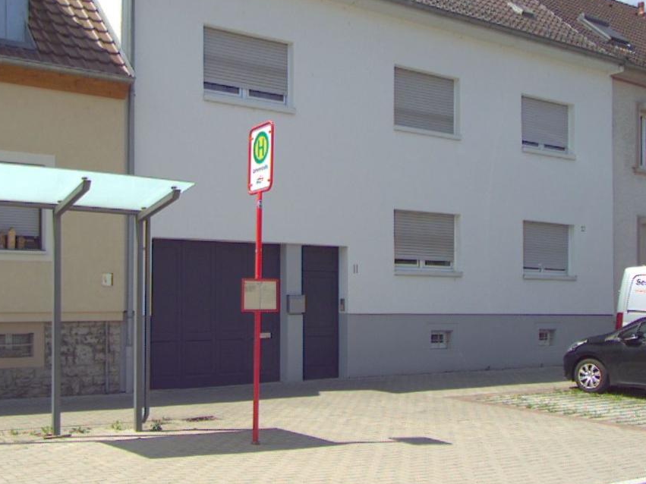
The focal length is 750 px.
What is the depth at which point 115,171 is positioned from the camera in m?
12.0

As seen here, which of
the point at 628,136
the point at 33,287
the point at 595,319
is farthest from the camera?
the point at 628,136

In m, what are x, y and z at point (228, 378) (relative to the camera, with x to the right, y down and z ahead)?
(-1.75, 2.42, 13.49)

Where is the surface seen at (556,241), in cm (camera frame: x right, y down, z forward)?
(564, 3, 1948)

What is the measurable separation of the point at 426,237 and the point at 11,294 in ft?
29.8

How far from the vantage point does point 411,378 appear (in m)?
15.3

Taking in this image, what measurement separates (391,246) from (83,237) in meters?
6.82

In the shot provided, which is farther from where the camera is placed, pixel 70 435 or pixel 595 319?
pixel 595 319

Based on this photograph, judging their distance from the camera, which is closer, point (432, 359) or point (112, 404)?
point (112, 404)

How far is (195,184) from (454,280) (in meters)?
6.62

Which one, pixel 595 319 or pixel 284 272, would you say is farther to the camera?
pixel 595 319

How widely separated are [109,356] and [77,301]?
104 centimetres

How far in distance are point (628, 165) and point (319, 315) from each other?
10734 mm

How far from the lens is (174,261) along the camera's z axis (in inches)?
512

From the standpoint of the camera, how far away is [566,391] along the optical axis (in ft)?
45.1

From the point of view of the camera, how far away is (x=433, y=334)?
16.6 meters

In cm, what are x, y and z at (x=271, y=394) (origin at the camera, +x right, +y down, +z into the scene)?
(-90, 249, 1256)

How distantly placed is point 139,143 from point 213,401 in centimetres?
433

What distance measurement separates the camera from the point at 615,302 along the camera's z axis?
54.5 feet

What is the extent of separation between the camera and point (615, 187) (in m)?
20.9

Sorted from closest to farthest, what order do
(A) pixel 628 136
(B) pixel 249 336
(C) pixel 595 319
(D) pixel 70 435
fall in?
(D) pixel 70 435
(B) pixel 249 336
(C) pixel 595 319
(A) pixel 628 136

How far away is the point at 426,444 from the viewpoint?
335 inches

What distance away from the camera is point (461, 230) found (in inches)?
676
